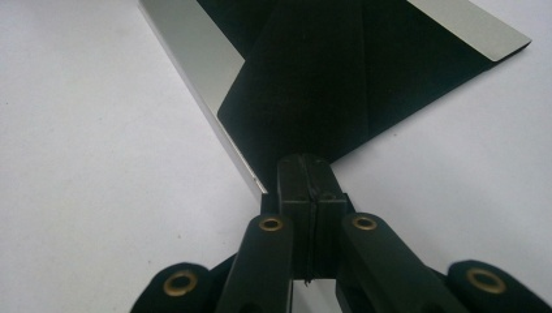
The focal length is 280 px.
sensor-to-surface at (80, 97) distance:
14.5 cm
distance from camera to the surface at (322, 134):
11.1 cm
less depth (the surface at (208, 67) vs the surface at (26, 224)):
the surface at (26, 224)
the surface at (322, 300) ↔ the surface at (80, 97) distance:
14.9 cm
which nearer the surface at (141, 224) vs the surface at (322, 300):
the surface at (322, 300)
lens-to-surface at (362, 73) distance:
14.3 cm
